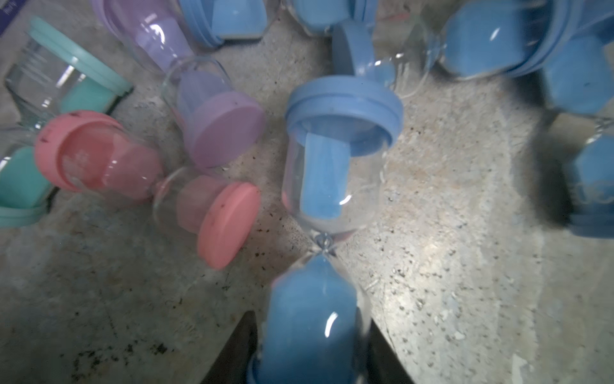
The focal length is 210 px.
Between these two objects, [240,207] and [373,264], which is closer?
[240,207]

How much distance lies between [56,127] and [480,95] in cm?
22.6

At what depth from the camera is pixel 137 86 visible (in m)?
0.147

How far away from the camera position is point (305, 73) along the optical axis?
0.140 meters

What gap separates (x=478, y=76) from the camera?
0.375ft

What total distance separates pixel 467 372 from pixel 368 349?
0.095 metres

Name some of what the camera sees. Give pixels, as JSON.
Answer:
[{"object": "blue hourglass", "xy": [319, 205]}]

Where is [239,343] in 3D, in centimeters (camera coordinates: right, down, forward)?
(-2.2, 4.8, 7.4)

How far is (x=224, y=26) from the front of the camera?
0.409 ft

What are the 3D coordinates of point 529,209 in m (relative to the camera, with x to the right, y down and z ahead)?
(0.130, 0.007, 0.123)

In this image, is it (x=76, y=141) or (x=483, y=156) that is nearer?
(x=76, y=141)

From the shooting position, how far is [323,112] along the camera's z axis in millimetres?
77

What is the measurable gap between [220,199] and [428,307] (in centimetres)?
12.7

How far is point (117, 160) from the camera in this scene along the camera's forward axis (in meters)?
0.112

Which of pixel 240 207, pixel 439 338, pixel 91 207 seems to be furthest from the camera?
pixel 91 207

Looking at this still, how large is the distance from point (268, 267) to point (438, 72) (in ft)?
0.502

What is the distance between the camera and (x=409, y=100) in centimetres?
13.3

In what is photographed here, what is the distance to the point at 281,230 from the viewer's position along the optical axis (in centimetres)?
13.3
